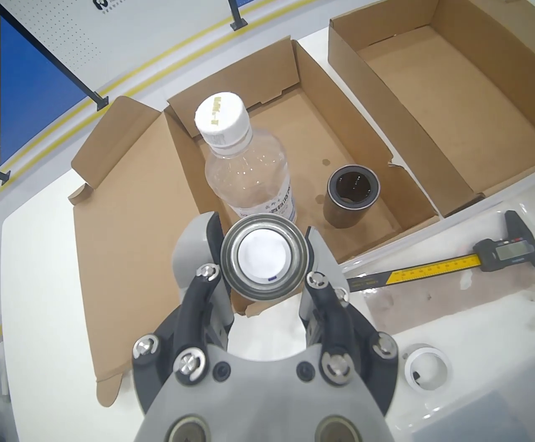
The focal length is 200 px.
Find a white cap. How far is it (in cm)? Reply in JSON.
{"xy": [223, 120], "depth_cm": 10.7}
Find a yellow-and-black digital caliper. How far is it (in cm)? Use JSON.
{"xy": [438, 265], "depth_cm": 21.7}
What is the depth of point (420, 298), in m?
0.220
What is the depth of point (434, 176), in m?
0.222
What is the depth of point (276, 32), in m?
1.562
